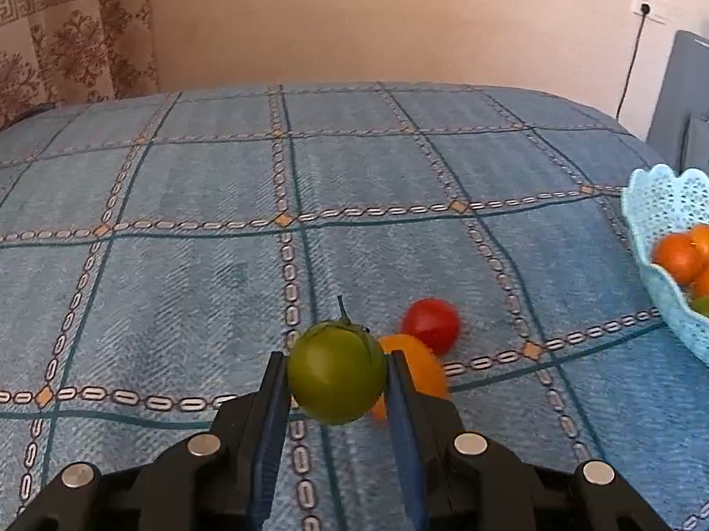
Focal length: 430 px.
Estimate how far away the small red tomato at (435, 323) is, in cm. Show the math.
Real span ≈ 2.7 cm
Opposite edges: (410, 307), (456, 337)
Span in pixels = sqrt((456 - 410)^2 + (337 - 307)^2) = 55 px
Distance from the camera = focal length * real span / span in pixels = 430 * 2.7 / 55 = 21.1 cm
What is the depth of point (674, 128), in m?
1.130
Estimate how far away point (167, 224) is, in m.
0.268
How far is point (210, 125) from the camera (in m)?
0.386
